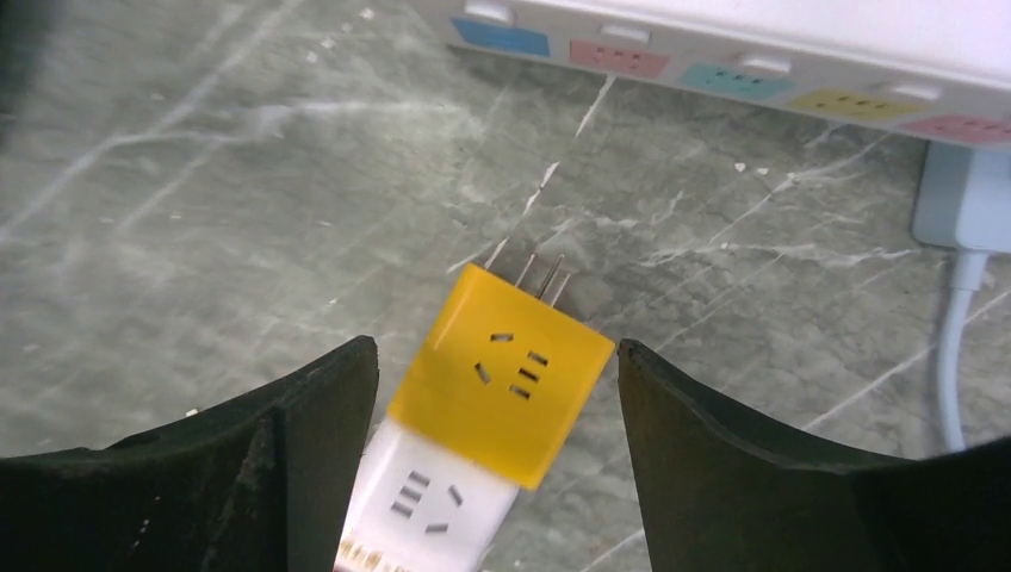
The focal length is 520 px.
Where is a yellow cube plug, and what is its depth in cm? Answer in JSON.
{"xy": [510, 360], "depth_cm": 17.9}
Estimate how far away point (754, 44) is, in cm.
14.1
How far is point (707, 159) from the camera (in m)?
0.229
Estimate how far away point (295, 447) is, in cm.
9.3
